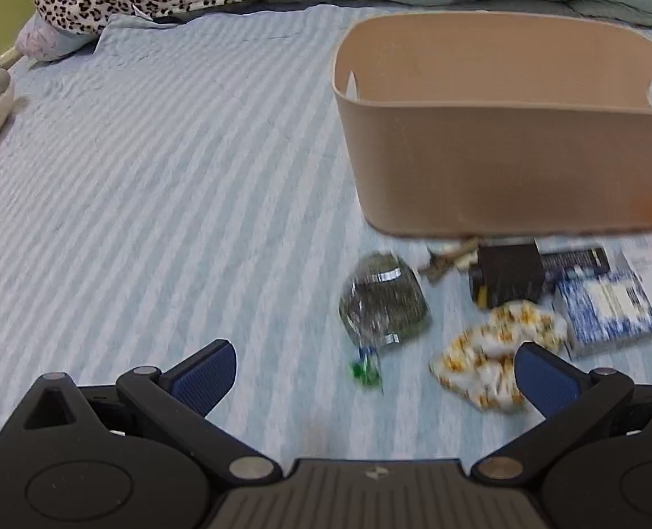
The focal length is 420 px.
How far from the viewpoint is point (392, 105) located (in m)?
0.222

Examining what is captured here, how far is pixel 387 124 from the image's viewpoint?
0.232 meters

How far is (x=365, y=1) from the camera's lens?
0.682m

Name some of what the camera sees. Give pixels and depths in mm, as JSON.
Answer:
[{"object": "dark flat pack", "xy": [576, 261], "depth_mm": 243}]

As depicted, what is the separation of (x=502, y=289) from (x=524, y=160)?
3.20 inches

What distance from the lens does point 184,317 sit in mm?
289

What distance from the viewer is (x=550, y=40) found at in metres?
0.334

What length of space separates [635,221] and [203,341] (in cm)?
32.9

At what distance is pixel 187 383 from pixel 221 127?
37.7 centimetres

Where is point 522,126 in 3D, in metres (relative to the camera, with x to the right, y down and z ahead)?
(0.110, -0.078, 0.213)

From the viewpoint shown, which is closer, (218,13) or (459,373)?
(459,373)

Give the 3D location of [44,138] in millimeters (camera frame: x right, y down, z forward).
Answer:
(-417, -172, 499)

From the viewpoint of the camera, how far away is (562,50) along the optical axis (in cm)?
33.7

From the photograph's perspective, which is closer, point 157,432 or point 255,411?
point 157,432

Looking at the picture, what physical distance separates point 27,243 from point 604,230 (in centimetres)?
53.7

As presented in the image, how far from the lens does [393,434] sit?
219 mm

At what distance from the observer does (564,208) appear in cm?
26.0

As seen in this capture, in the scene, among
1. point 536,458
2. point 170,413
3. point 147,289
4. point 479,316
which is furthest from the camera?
point 147,289
